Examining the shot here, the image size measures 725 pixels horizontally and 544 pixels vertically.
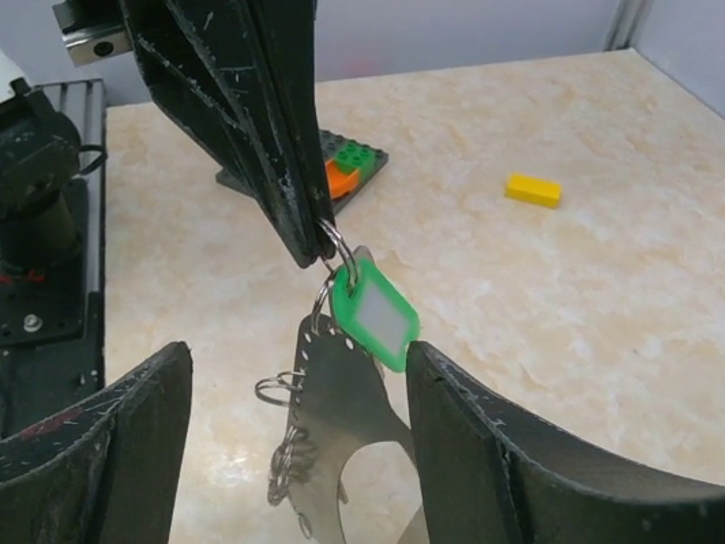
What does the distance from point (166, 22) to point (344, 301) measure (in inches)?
3.59

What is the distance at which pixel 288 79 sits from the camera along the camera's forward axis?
5.54 inches

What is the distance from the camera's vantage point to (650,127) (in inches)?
27.65

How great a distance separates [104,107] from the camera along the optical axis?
26.50 inches

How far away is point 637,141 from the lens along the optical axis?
67.9cm

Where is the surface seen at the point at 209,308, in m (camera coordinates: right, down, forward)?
(-0.125, 0.030, 0.470)

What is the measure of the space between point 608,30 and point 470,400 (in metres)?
0.919

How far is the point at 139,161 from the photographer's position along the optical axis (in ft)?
1.970

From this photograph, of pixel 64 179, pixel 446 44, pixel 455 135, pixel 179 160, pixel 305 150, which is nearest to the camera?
pixel 305 150

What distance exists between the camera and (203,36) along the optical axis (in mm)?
131

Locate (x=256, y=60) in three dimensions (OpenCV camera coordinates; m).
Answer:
(-0.025, -0.049, 0.136)

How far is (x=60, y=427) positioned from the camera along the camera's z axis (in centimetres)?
8.7

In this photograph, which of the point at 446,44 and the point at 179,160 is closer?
the point at 179,160

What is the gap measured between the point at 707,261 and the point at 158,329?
1.576ft

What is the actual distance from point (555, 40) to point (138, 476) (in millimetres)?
903

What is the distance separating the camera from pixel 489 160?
2.090 ft

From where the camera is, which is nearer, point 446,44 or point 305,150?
point 305,150

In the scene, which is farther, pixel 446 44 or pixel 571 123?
pixel 446 44

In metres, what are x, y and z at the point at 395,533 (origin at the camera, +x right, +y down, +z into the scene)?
(0.020, 0.159, 0.358)

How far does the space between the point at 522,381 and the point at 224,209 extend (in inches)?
12.09

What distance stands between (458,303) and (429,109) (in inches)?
11.83

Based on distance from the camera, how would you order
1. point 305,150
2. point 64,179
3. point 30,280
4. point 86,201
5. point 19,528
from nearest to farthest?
1. point 19,528
2. point 305,150
3. point 64,179
4. point 30,280
5. point 86,201

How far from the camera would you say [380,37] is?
777 mm
